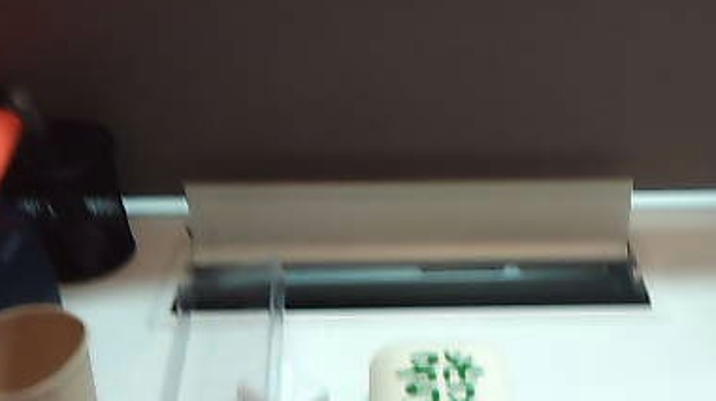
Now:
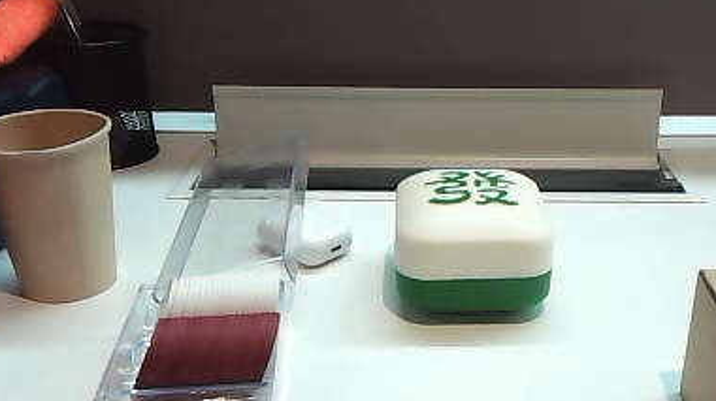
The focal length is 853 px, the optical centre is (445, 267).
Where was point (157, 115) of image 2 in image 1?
[128, 202]
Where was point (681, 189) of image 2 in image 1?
[646, 299]
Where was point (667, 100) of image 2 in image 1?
[639, 181]
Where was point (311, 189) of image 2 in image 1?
[289, 312]
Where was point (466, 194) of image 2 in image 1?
[435, 396]
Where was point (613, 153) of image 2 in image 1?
[584, 241]
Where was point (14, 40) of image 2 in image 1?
out of view
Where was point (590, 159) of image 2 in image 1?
[562, 249]
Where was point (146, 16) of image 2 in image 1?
[112, 115]
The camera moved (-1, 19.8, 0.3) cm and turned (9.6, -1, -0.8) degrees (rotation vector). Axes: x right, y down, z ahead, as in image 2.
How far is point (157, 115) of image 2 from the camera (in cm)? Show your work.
Match in image 1: (128, 202)
Lens distortion: small
Corrected for the turn = (128, 202) rotated by (-9.6, 1, 0.8) degrees = (145, 341)
Parallax in y = 341 - 115 = 226 px
Pixels from centre = 341 - 267 = 74 px
Depth = (focal length * move down - pixels from centre * move ahead) / parallax = (853 * 19.8 - 74 * 0.3) / 226 = (16889.4 - 22.2) / 226 = 16867.2 / 226 = 74.6 cm
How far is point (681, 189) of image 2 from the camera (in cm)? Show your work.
Match in image 1: (646, 299)
Lens distortion: small
Corrected for the turn = (646, 299) rotated by (-9.6, 1, 0.8) degrees = (665, 448)
Parallax in y = 448 - 189 = 259 px
Pixels from centre = 448 - 267 = 181 px
Depth = (focal length * move down - pixels from centre * move ahead) / parallax = (853 * 19.8 - 181 * 0.3) / 259 = (16889.4 - 54.3) / 259 = 16835.1 / 259 = 65.0 cm
